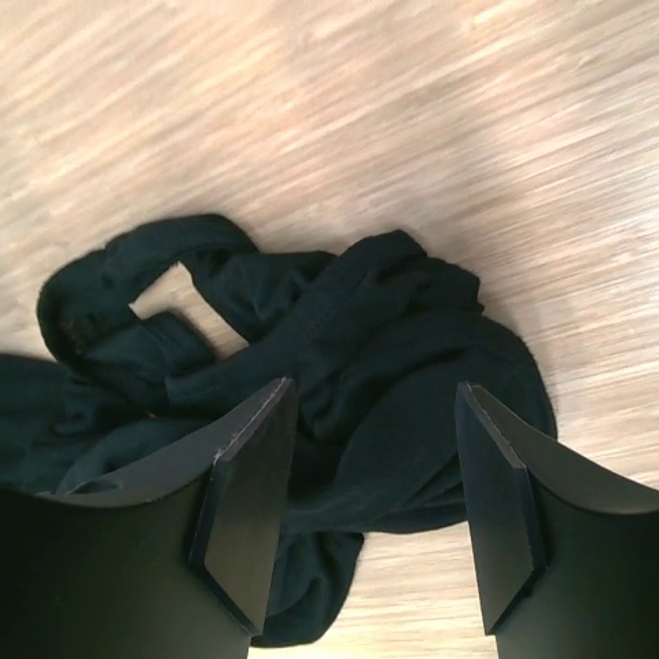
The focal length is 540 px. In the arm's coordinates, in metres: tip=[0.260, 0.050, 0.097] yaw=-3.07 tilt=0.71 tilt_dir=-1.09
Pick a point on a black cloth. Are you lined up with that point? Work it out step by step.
Black cloth: at (375, 328)
Going straight down, the gripper lands at: (417, 350)
Gap right in the picture ~ -0.018 m
Gap up in the picture ~ 0.006 m
Picture right, in the arm's axes = (cos(yaw), sin(yaw)) = (cos(-3.07), sin(-3.07)) = (-0.997, -0.072)
Picture up, in the arm's axes = (-sin(yaw), cos(yaw)) = (0.072, -0.997)
Move = gap right * picture right + gap up * picture up = -0.018 * (-0.997, -0.072) + 0.006 * (0.072, -0.997) = (0.018, -0.005) m
Goal = tip + move = (0.260, 0.050) + (0.018, -0.005) = (0.278, 0.045) m
Distance to move = sqrt(0.018**2 + (-0.005)**2) = 0.019 m
Lined up (within 0.02 m)? 0.019 < 0.02, so yes
